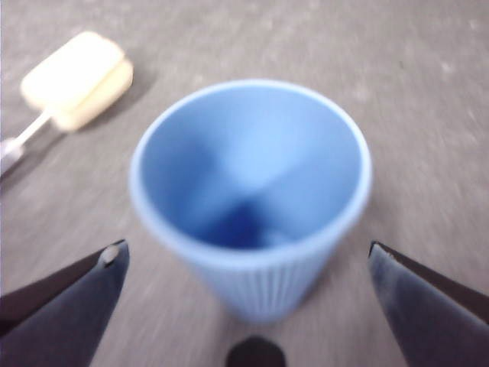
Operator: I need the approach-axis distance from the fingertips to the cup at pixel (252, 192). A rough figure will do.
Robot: 2 in more.
